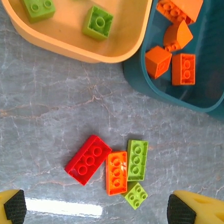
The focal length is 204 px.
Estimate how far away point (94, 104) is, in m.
0.296
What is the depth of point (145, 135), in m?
0.336
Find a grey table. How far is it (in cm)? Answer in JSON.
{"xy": [8, 129], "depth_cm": 25.4}
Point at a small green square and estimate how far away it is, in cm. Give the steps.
Location: (136, 195)
Endpoints: (127, 186), (142, 202)
Span in pixels = √((142 - 127)² + (202 - 186)²) = 22 px
Actual span ≈ 3.5 cm
Depth = focal length × actual span / span in pixels = 204 × 3.5 / 22 = 32.5 cm
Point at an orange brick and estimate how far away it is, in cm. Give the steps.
Location: (116, 172)
Endpoints: (116, 151), (116, 194)
Span in pixels = 194 - 151 = 43 px
Actual span ≈ 6.4 cm
Depth = focal length × actual span / span in pixels = 204 × 6.4 / 43 = 30.4 cm
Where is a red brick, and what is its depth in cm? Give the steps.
Location: (88, 159)
Endpoints: (73, 177), (103, 141)
Span in pixels = √((103 - 73)² + (177 - 141)²) = 47 px
Actual span ≈ 6.4 cm
Depth = focal length × actual span / span in pixels = 204 × 6.4 / 47 = 27.8 cm
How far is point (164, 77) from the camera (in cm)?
33.8
